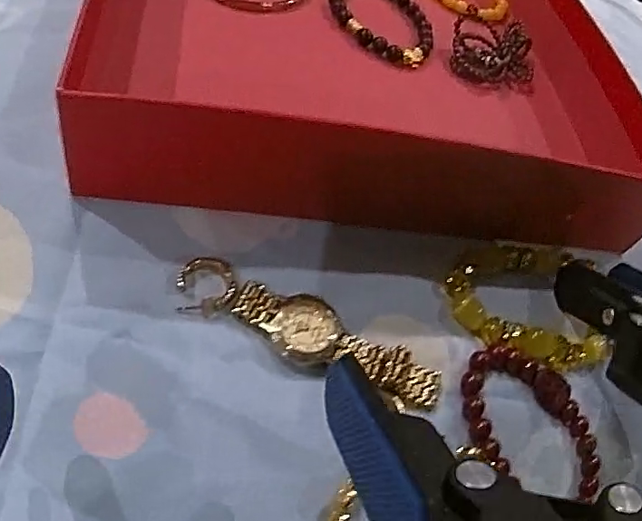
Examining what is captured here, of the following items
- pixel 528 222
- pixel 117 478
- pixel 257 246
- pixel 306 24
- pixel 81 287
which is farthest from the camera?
pixel 306 24

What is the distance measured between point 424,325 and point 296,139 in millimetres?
77

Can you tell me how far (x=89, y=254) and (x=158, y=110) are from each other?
2.11 inches

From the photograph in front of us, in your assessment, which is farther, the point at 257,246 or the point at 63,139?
the point at 257,246

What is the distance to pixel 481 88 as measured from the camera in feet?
0.878

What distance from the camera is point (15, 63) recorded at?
0.632ft

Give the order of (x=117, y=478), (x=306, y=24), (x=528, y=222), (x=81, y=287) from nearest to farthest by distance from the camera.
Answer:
(x=117, y=478)
(x=81, y=287)
(x=528, y=222)
(x=306, y=24)

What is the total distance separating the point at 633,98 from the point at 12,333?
27.3 centimetres

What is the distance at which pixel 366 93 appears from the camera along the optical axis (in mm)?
239

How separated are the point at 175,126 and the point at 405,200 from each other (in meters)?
0.081

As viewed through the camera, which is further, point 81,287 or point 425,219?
point 425,219

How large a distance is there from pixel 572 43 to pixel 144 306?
10.20 inches

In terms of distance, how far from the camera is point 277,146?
158 millimetres

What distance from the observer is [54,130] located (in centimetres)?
18.2

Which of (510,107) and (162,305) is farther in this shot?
(510,107)

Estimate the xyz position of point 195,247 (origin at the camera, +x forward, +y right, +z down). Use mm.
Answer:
(175, -40, -4)

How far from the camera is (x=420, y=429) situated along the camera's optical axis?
0.097 meters

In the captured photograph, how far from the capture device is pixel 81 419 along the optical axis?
0.453 ft

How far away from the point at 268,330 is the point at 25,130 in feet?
0.376

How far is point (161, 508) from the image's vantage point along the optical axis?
0.439 ft

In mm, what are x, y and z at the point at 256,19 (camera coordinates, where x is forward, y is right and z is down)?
(246, -27, -114)

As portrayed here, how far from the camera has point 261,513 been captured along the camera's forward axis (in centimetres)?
14.2

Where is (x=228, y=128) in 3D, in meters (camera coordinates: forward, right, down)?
(0.148, -0.025, -0.036)
